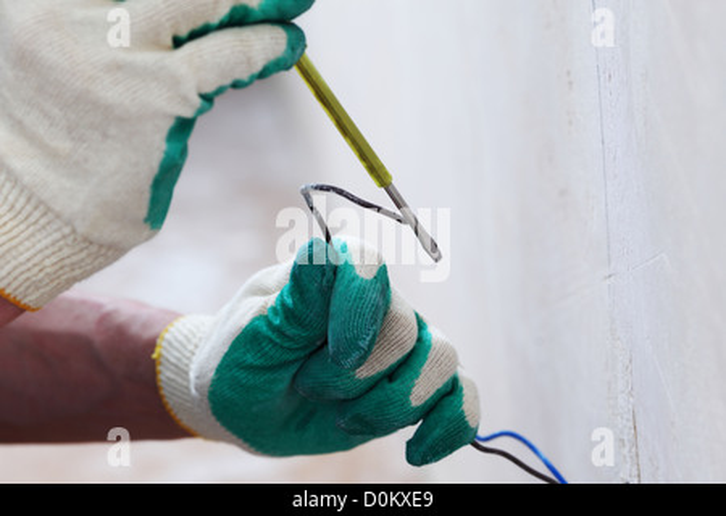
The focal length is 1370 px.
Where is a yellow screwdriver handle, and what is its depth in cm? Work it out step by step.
Location: (344, 123)
Opposite edges: (300, 58), (388, 186)
Apparent size = √((388 - 300)² + (186 - 58)²) = 155 px
True size ≈ 8.1 cm
Depth = focal length · true size / apparent size = 1370 · 8.1 / 155 = 71.6 cm
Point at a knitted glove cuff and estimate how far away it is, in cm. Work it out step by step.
Location: (181, 373)
Opposite edges: (179, 318), (189, 432)
Apparent size = √((189 - 179)² + (432 - 318)²) = 114 px
True size ≈ 8.1 cm
Depth = focal length · true size / apparent size = 1370 · 8.1 / 114 = 97.3 cm
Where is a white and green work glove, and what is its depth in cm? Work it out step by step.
Location: (317, 363)
Opposite edges: (158, 350), (471, 382)
Apparent size = √((471 - 158)² + (382 - 350)²) = 315 px
True size ≈ 18.5 cm
Depth = focal length · true size / apparent size = 1370 · 18.5 / 315 = 80.5 cm
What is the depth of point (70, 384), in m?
1.044
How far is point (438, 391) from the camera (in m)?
0.795
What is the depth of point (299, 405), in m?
0.899
